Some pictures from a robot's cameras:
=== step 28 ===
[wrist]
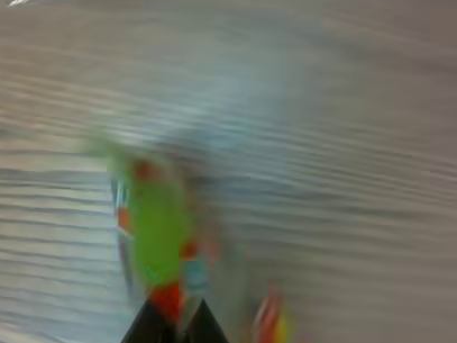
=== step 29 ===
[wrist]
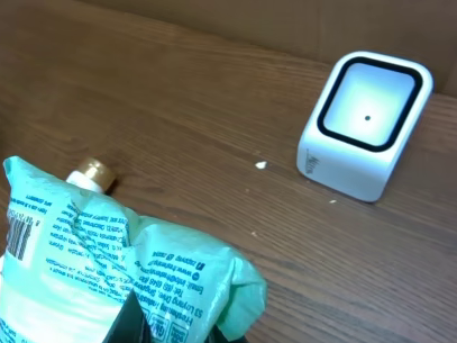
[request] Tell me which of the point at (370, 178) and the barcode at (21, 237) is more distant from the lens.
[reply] point at (370, 178)
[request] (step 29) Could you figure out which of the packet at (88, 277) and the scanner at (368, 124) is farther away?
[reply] scanner
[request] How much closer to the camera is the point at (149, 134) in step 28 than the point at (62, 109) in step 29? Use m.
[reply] 0.346
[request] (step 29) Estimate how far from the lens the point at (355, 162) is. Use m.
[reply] 0.368
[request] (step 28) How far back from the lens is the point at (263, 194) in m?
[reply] 0.224
